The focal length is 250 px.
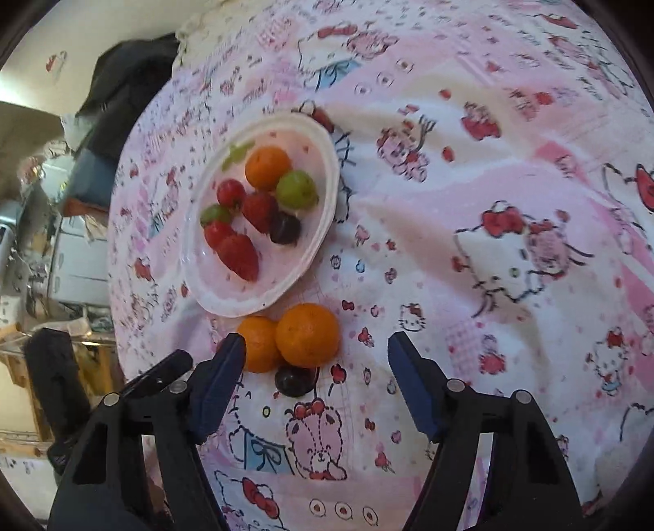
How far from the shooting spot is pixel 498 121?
11.0 cm

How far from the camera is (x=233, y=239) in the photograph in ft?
0.669

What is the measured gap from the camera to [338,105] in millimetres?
174

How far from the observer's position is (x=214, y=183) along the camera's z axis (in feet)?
0.862

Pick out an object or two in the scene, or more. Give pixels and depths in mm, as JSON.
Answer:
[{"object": "white oval plate", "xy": [323, 228], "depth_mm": 164}, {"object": "dark grape", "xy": [295, 380], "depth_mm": 162}]

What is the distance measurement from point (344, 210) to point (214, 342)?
0.178m

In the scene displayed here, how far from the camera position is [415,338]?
0.435 ft

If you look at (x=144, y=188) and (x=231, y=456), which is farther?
(x=144, y=188)

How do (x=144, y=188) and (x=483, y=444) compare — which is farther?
(x=144, y=188)

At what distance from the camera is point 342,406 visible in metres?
0.146

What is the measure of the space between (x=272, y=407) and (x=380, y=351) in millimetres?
96

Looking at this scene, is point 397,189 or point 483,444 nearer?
point 483,444

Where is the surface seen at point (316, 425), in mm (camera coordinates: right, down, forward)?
(0, 105, 149)

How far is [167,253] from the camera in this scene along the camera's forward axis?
29.8 centimetres

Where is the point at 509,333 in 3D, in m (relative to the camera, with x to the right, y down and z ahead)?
(0.099, 0.032, 0.099)

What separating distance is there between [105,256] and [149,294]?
2.532 metres

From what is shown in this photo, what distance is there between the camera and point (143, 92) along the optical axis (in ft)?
2.029

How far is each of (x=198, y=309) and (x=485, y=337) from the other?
25.4 centimetres
